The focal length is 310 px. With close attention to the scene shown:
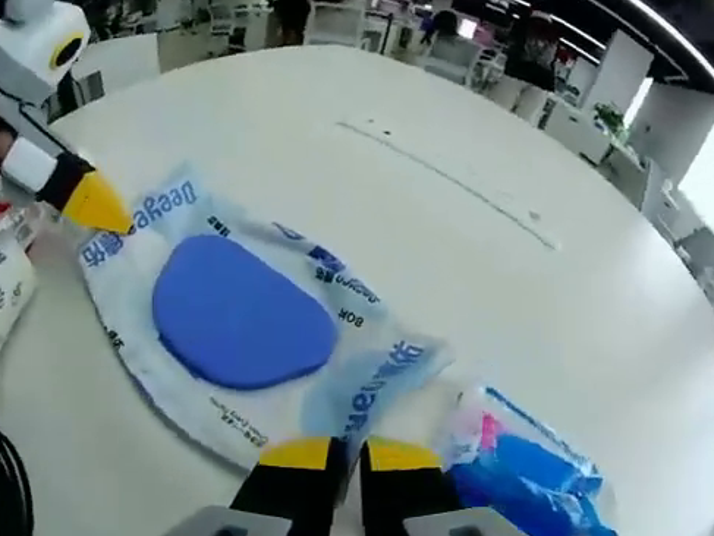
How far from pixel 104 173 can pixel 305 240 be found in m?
0.23

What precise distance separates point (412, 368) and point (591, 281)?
0.27 m

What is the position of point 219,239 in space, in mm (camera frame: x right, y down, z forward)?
(-85, -19, 179)

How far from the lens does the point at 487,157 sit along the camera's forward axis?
394 millimetres

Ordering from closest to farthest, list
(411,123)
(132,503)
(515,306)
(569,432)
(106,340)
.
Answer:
(132,503)
(106,340)
(569,432)
(515,306)
(411,123)

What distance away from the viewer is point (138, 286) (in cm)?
14.9

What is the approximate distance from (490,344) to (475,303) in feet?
0.11

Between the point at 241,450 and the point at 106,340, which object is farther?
the point at 106,340

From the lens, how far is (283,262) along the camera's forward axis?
0.18 m

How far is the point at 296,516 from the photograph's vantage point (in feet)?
0.18

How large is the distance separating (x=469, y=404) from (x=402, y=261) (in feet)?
0.35

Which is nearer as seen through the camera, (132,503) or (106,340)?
(132,503)

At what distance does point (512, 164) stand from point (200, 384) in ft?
1.54

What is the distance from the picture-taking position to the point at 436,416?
147 millimetres

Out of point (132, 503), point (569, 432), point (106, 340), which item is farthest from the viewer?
point (569, 432)

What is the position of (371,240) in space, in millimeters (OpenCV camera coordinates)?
(11, -20, 222)

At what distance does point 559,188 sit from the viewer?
0.42 meters

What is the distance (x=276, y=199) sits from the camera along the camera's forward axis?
9.13 inches

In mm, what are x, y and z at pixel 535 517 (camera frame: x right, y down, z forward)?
(91, 119, 95)

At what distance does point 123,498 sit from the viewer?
8.1 cm

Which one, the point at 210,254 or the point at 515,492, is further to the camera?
the point at 210,254

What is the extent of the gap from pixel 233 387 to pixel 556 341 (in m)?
0.23

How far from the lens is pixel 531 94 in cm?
187.5
